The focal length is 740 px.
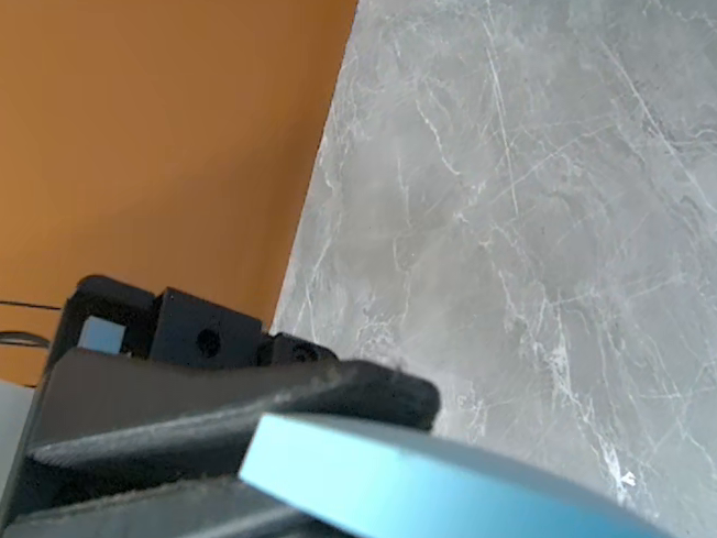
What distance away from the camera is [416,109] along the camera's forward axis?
0.570 m

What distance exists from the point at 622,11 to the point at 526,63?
7.4 cm

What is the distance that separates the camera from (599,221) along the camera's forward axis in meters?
0.413

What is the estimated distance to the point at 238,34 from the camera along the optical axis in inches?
26.69

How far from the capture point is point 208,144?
2.278ft

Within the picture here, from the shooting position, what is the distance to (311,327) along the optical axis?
65.7cm

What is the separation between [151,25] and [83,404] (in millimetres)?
571

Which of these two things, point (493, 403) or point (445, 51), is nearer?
point (493, 403)

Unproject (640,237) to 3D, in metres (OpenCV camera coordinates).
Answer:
(0.146, -0.018, 0.390)

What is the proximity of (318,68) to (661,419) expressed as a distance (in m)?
0.472

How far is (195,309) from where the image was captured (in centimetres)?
18.0

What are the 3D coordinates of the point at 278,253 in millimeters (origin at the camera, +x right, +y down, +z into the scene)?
(-84, -19, 763)

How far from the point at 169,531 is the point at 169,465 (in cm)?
1.5

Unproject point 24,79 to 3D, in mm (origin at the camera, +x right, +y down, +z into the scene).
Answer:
(-284, -152, 606)

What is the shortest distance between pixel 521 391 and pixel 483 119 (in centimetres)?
17.2

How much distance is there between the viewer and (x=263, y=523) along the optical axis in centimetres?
9.8

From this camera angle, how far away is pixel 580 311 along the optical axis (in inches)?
16.50

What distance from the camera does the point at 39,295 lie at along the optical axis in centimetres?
66.4

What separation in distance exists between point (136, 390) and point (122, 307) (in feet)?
0.183
